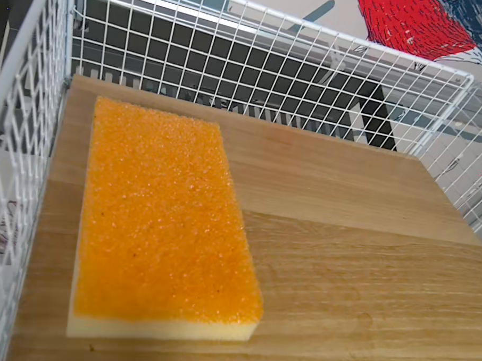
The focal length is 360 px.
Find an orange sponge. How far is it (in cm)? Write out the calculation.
Pixel: (165, 227)
Edges: (81, 216), (246, 236)
Size in the image = √((246 − 81)² + (236 − 216)²) = 166 px
Real size ≈ 6.9 cm
Depth = focal length × real size ÷ size in the image = 360 × 6.9 ÷ 166 = 15.0 cm
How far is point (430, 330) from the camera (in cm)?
18.5
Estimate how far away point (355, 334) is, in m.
0.168
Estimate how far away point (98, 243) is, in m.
0.131
